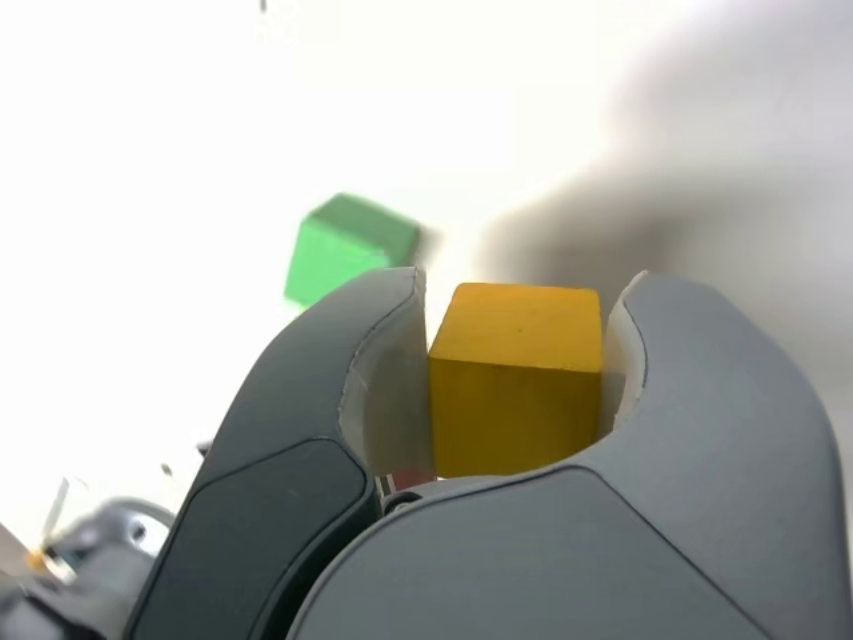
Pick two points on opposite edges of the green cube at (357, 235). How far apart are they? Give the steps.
Actual size ≈ 5.3 cm
Edges: (291, 263), (402, 217)
Size in pixels = sqrt((402 - 291)^2 + (263 - 217)^2) = 120 px
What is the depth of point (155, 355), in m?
0.314
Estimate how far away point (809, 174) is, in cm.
18.7
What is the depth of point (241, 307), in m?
0.280
